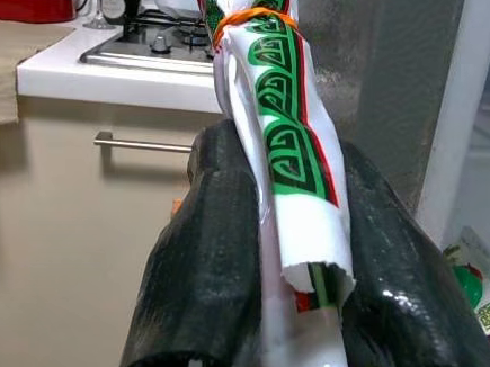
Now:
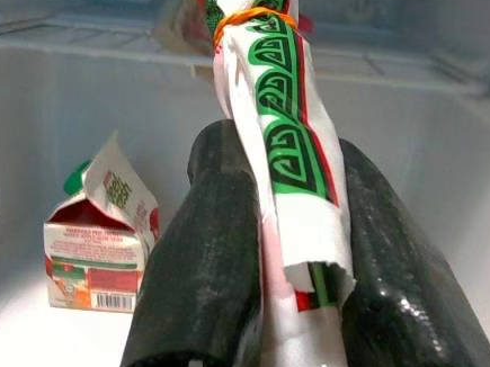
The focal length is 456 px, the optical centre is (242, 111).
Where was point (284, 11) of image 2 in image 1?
on the gripper
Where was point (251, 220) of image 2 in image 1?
on the gripper
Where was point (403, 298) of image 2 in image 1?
on the gripper
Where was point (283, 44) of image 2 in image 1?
on the gripper
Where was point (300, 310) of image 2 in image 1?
moved
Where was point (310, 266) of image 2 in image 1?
moved
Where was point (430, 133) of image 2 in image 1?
out of view
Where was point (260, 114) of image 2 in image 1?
moved
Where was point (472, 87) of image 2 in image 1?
out of view
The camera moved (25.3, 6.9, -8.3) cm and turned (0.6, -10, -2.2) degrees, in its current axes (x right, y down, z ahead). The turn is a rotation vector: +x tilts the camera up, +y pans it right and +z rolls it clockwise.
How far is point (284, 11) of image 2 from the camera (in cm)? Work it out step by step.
Match in image 1: it moves with the camera, so can't triangulate
Estimated depth ≈ 10.5 cm
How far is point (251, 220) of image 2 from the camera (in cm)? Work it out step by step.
Match in image 1: it moves with the camera, so can't triangulate
Estimated depth ≈ 6.3 cm
